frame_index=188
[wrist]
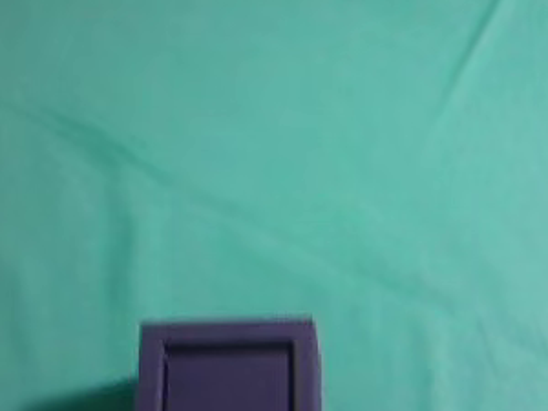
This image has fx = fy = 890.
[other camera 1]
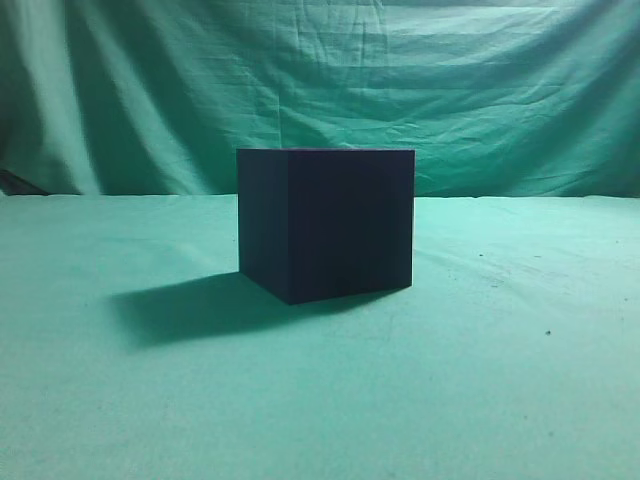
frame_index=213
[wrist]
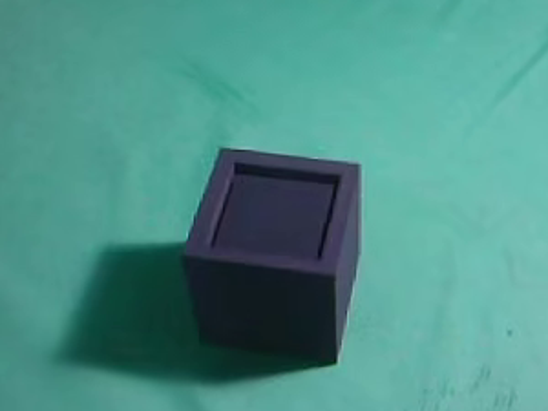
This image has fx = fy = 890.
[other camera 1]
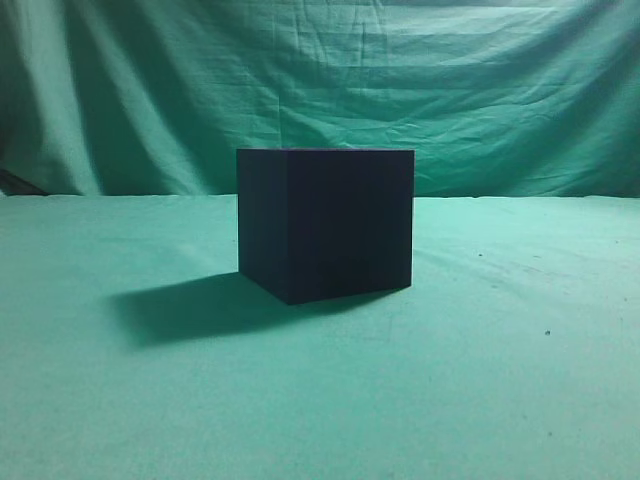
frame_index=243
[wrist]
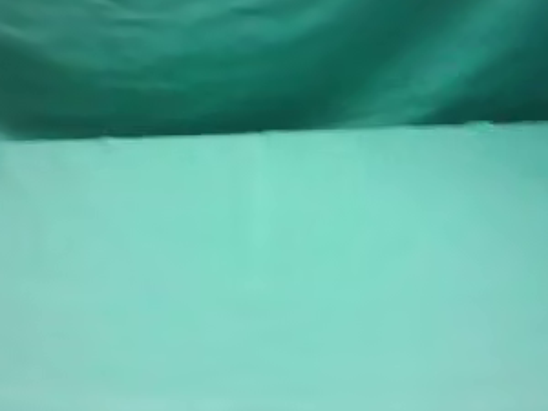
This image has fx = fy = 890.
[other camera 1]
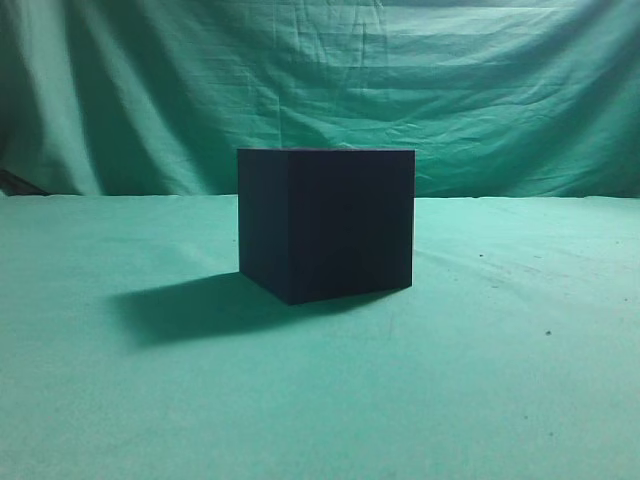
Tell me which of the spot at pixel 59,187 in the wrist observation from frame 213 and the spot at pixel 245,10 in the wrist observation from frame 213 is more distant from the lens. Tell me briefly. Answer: The spot at pixel 245,10 in the wrist observation from frame 213 is deeper.
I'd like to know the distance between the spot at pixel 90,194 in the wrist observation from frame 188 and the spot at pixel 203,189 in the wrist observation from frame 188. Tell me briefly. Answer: ~6.9cm
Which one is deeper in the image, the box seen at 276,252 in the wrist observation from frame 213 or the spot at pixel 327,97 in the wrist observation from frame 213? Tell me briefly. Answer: The spot at pixel 327,97 in the wrist observation from frame 213, I'd say.
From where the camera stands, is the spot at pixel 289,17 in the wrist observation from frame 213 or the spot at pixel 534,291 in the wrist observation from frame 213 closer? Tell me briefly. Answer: Looks like the spot at pixel 534,291 in the wrist observation from frame 213.
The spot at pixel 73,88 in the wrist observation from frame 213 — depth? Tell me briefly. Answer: Roughly 69.3cm.
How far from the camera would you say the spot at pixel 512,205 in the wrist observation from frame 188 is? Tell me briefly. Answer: Maybe 52.2cm.
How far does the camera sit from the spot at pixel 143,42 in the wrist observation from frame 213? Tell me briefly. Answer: Approximately 72.9cm.
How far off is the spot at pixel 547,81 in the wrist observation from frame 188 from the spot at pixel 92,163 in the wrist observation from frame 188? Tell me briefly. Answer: I'd say 28.7cm.
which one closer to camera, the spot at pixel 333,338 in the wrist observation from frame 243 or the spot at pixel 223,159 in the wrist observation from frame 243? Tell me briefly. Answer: Going with the spot at pixel 333,338 in the wrist observation from frame 243.
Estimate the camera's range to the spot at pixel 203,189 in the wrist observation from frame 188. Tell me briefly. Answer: It's about 54.7cm away.
